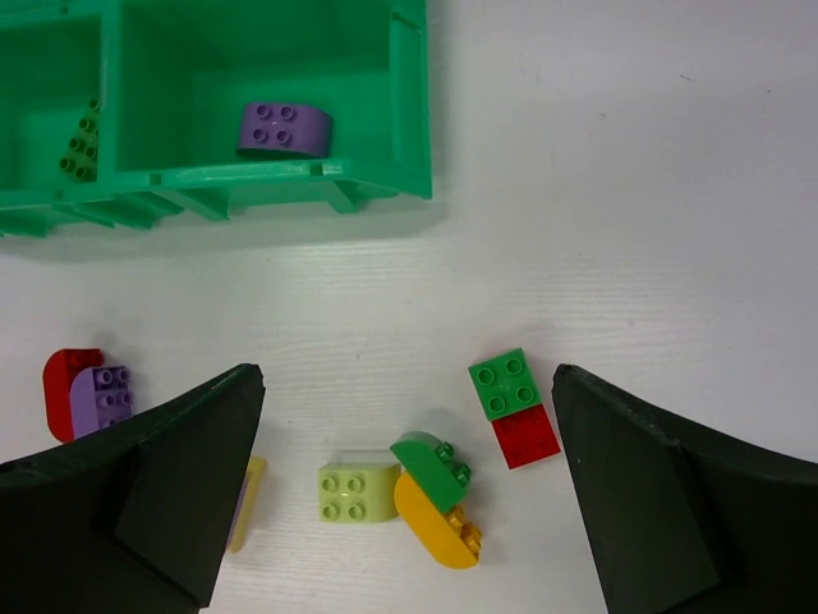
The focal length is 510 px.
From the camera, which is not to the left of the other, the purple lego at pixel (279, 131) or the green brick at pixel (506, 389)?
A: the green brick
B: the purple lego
A
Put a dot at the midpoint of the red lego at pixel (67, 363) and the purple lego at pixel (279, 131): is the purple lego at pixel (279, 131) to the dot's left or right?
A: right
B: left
A
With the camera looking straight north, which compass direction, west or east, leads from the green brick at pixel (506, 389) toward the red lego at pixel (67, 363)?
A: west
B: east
A
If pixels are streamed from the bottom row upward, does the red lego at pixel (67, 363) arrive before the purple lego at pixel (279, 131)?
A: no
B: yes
B
